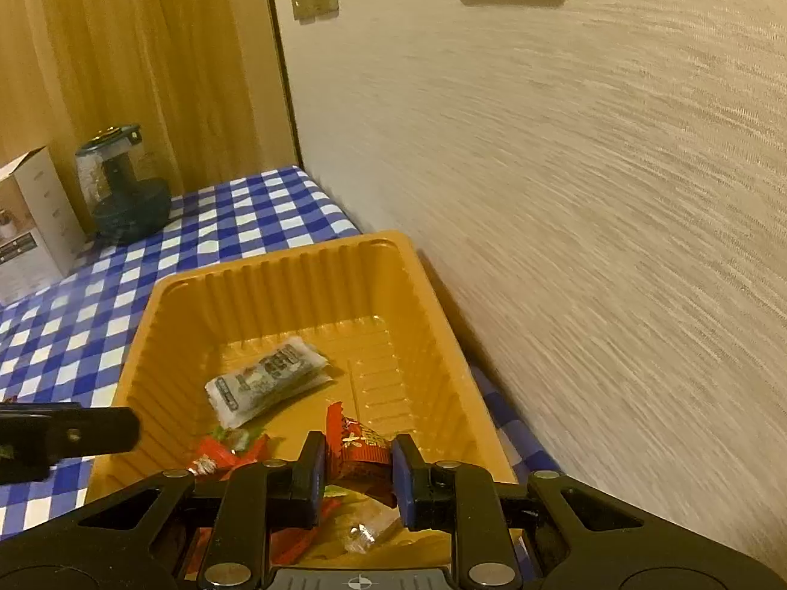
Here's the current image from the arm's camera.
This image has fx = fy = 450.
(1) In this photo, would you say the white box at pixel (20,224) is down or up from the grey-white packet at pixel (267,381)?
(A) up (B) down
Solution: (A) up
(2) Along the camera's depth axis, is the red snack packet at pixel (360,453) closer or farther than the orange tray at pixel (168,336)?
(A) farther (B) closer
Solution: (B) closer
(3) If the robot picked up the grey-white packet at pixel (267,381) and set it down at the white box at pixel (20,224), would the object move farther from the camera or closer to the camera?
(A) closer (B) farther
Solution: (B) farther
